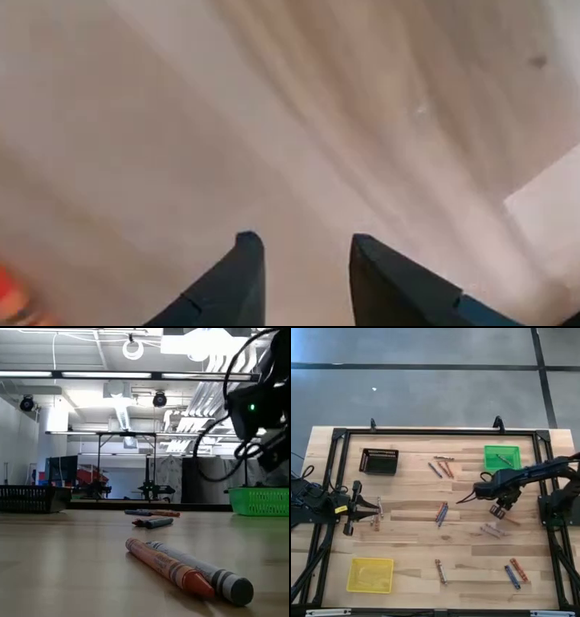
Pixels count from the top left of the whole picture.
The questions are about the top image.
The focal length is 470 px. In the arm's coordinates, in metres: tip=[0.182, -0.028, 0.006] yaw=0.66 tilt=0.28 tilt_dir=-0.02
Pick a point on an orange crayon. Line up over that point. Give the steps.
Orange crayon: at (7, 297)
Going straight down, the gripper lands at: (294, 211)
Gap right in the image ~ -0.074 m
Gap up in the image ~ -0.012 m
Image right, in the arm's axes = (cos(yaw), sin(yaw)) = (cos(0.66), sin(0.66)) = (0.790, 0.613)
Image up, in the arm's axes = (-sin(yaw), cos(yaw)) = (-0.613, 0.790)
Move = gap right * image right + gap up * image up = -0.074 * (0.790, 0.613) + (-0.012) * (-0.613, 0.790) = (-0.051, -0.055) m
Goal = tip + move = (0.182, -0.028) + (-0.051, -0.055) = (0.131, -0.083) m
Distance to move = sqrt((-0.051)**2 + (-0.055)**2) = 0.075 m
Lined up to begin with (within 0.02 m)? 0.075 >= 0.02, so no
